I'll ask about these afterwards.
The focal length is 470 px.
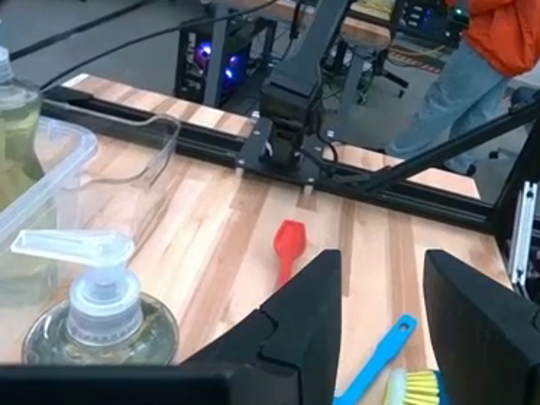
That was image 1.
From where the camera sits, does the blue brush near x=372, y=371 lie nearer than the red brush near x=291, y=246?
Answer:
Yes.
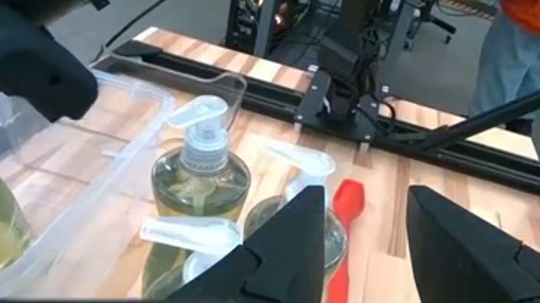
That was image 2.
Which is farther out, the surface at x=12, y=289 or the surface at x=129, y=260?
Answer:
The surface at x=129, y=260.
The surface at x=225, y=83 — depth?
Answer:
77.4 centimeters.
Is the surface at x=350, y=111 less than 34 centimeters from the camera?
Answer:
No.
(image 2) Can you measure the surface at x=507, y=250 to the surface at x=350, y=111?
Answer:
66.1 centimeters.
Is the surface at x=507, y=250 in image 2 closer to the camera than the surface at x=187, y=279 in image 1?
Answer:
Yes.
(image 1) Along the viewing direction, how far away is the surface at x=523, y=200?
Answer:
65.2 centimeters.
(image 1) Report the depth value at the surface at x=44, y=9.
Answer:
381.9 centimeters.
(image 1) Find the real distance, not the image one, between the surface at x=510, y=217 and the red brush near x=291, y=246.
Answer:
36.6 centimeters.
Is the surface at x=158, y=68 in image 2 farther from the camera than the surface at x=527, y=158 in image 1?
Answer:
Yes.
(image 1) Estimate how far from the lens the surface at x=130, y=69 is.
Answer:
307.9 centimeters.
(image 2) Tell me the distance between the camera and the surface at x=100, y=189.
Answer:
35.8 centimeters.
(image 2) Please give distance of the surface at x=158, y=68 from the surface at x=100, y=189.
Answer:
45.3 centimeters.
